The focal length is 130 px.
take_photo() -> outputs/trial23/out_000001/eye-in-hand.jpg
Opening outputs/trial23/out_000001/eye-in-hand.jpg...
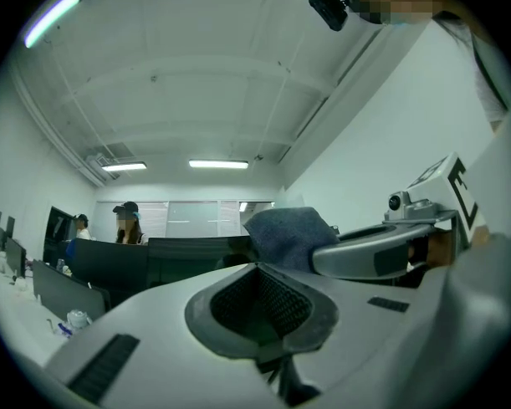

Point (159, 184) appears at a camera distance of 2.74 m.
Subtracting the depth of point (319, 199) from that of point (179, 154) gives 0.99 m.
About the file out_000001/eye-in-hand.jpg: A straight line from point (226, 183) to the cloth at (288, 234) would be 3.24 m long.
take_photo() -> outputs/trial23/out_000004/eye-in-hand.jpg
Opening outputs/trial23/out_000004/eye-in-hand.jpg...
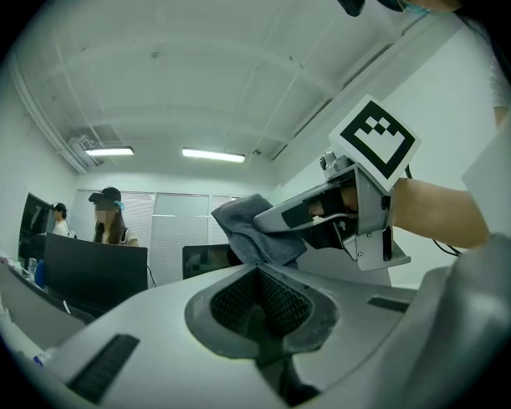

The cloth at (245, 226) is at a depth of 0.16 m.
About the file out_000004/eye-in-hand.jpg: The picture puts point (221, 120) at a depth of 2.25 m.
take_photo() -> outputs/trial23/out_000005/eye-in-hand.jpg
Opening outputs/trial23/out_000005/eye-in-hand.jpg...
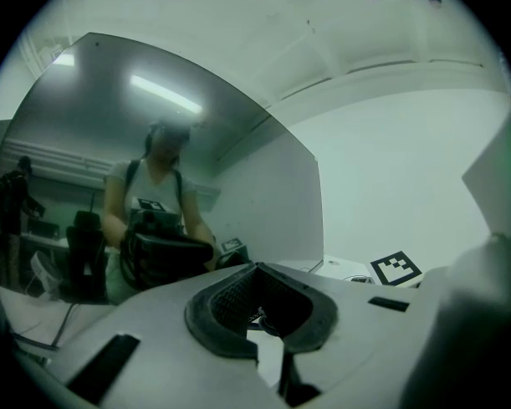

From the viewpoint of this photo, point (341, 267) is 0.57 m away.
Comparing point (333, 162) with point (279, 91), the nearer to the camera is point (333, 162).
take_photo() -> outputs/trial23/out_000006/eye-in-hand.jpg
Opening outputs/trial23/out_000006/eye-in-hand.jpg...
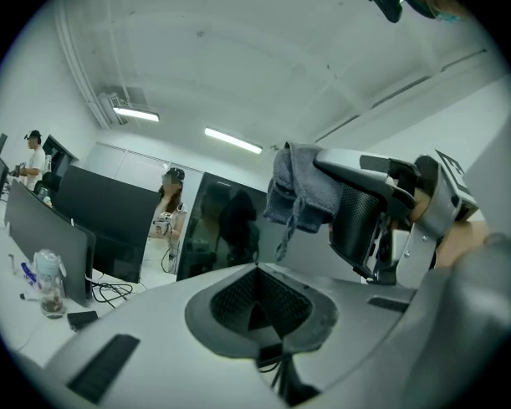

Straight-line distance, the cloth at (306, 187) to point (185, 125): 3.80 m.
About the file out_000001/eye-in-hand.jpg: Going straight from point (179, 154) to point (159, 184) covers 0.97 m.
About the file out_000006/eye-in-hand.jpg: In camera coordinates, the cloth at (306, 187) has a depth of 0.11 m.
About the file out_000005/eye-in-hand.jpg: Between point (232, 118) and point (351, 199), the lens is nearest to point (232, 118).
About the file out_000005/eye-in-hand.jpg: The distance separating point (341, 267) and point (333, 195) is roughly 1.06 m.
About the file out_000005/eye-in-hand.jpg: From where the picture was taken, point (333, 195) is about 1.40 m away.
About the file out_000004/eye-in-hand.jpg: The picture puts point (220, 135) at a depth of 2.69 m.
